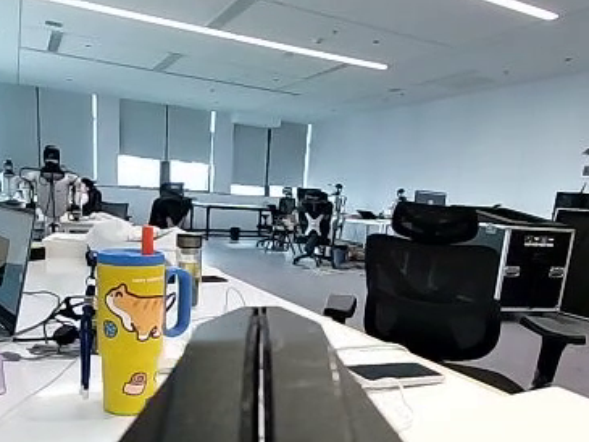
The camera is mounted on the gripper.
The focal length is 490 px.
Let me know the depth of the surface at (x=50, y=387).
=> The surface at (x=50, y=387) sits about 64.2cm away.
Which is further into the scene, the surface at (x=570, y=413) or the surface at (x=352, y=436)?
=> Farther: the surface at (x=570, y=413)
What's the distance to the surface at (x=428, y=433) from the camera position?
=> About 60.4cm from the camera.
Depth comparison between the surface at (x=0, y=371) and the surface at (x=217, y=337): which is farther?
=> It's the surface at (x=0, y=371).
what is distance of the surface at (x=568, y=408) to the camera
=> 72.0cm or so.
